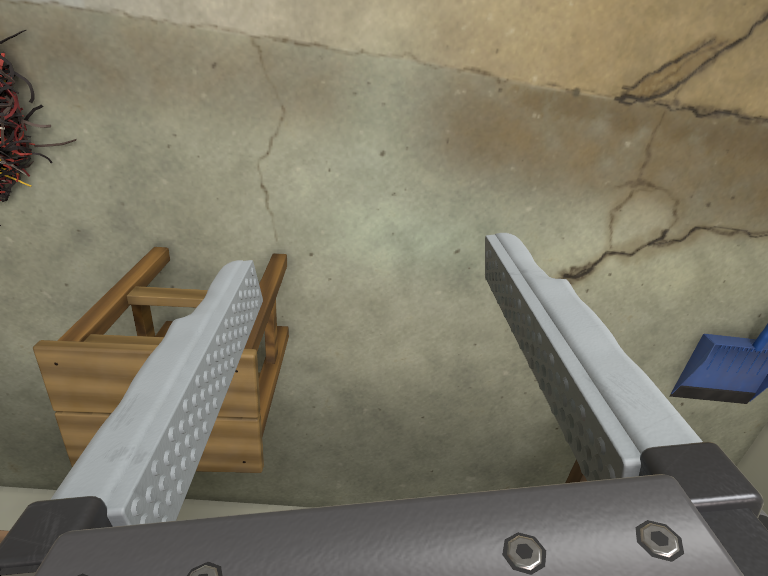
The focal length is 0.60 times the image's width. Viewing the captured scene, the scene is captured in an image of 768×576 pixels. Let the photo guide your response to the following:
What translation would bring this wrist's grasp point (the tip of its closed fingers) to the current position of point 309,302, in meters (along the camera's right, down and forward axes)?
(-0.180, 0.043, 0.993)

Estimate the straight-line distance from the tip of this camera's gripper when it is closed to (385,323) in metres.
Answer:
1.033

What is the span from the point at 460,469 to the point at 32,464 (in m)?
1.277

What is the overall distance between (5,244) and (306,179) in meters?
0.706

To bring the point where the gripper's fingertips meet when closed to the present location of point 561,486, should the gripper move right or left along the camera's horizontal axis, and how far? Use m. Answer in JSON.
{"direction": "right", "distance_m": 0.027}

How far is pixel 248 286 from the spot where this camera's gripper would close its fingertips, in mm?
43

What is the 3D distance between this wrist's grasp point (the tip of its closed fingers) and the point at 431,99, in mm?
874

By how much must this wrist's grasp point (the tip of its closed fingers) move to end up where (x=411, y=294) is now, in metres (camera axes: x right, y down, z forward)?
(0.072, 0.023, 0.992)

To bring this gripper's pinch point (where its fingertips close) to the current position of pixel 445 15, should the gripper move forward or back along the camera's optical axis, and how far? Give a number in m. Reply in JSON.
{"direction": "forward", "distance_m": 0.715}

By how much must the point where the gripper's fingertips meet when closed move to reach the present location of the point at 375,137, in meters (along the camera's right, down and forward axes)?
(-0.013, -0.308, 0.814)

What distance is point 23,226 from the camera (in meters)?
1.047

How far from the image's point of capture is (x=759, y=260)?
1147 millimetres

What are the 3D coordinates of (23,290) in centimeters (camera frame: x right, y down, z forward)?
(-86.0, 0.6, 112.1)

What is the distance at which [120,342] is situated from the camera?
76.0 cm

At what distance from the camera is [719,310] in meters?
1.211

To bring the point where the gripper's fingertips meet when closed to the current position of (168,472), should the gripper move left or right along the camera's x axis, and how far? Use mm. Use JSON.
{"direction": "left", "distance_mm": 38}

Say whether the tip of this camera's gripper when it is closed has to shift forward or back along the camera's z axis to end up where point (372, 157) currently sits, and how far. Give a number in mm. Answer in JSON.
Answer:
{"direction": "forward", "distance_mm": 833}

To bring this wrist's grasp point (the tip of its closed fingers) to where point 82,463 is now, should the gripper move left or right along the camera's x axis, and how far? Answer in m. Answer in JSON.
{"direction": "left", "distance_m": 0.050}

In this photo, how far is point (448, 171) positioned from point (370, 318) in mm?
409

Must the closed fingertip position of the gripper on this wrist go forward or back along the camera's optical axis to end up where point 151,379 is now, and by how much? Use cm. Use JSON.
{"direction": "back", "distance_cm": 6.2}
